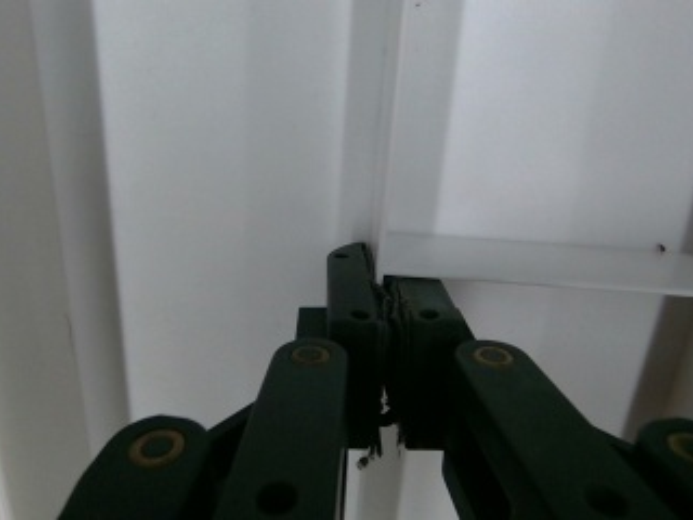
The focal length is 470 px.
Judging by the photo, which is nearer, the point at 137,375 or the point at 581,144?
the point at 581,144

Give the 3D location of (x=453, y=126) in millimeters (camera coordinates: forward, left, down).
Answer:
(148, -33, -42)

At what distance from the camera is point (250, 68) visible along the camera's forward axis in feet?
0.48

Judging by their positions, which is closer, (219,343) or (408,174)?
(408,174)

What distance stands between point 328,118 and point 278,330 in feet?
0.25

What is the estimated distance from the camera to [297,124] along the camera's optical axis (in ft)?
0.49

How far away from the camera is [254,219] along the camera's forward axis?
0.16m

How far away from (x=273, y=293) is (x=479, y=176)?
80mm

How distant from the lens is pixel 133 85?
150 millimetres

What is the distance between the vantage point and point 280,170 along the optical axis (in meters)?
0.15

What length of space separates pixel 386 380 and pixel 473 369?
0.072 feet

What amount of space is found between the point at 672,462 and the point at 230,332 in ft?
0.47

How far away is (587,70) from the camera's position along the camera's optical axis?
142 millimetres

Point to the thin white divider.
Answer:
[380, 163]

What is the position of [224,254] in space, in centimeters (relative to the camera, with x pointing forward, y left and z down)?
(16.5, 4.3, -0.2)

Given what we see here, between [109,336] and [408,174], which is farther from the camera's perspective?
[109,336]

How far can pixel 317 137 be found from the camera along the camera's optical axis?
0.15 m

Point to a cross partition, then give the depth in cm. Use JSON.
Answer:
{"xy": [579, 265], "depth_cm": 12.6}

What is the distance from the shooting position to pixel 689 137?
0.15 meters
